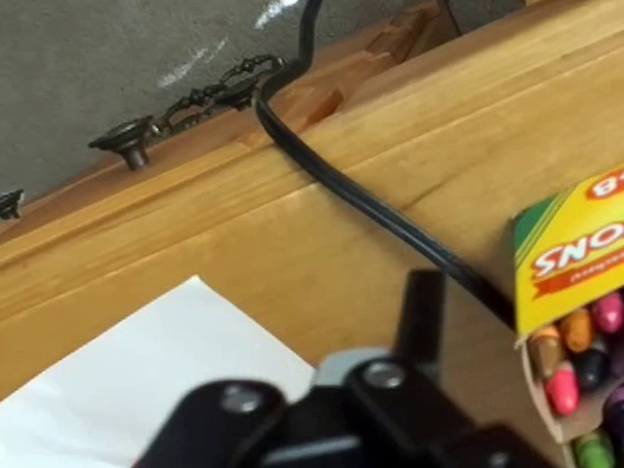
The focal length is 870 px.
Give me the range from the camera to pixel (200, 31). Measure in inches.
About 41.9 inches
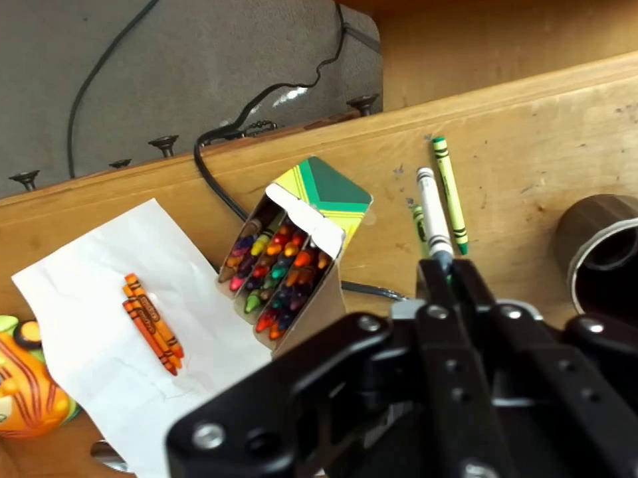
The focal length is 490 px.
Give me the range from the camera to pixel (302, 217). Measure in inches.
About 10.8 inches
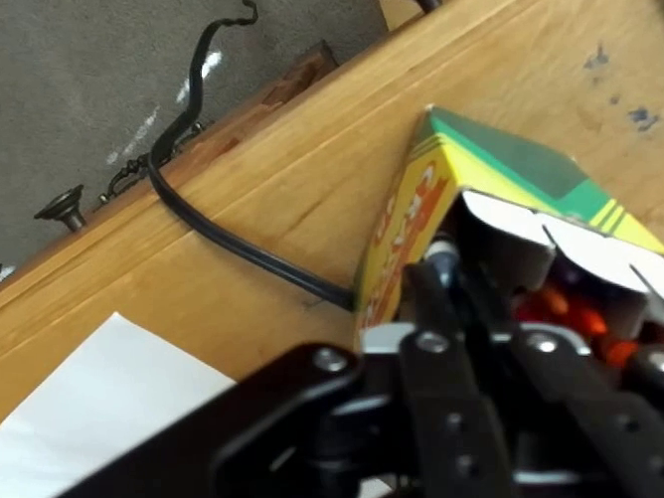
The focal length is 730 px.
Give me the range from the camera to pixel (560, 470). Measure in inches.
About 4.1 inches
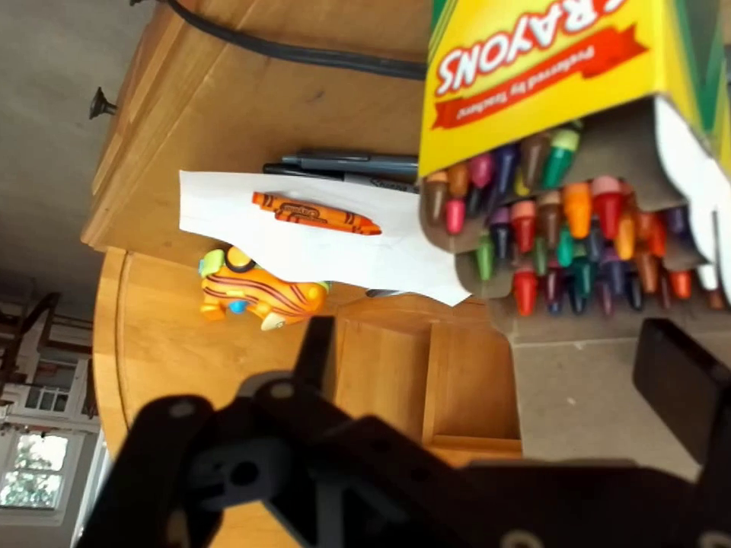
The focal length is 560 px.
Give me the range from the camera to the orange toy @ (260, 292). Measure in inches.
About 20.2 inches
